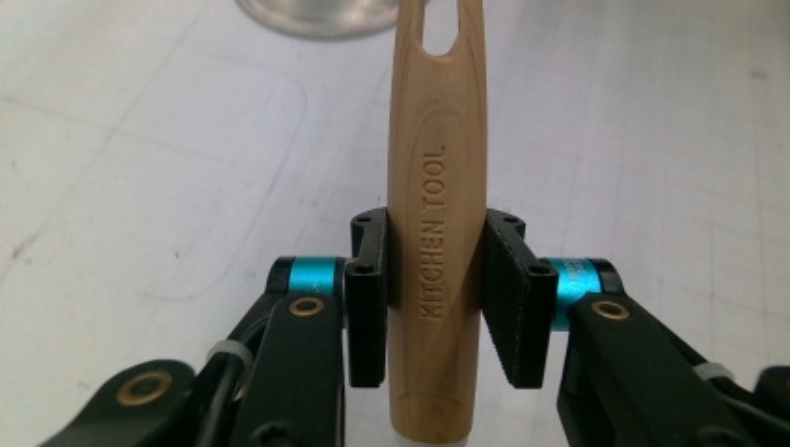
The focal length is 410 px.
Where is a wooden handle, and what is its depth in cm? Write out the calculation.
Position in the image: (436, 116)
Edge pixels: (390, 221), (483, 221)
Apparent size = 483 − 390 = 93 px
True size ≈ 1.9 cm
Distance from the camera = focal length × true size ÷ apparent size = 410 × 1.9 ÷ 93 = 8.4 cm
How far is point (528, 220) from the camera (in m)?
0.206
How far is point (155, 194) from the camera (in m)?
0.210
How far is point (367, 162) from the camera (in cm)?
21.8
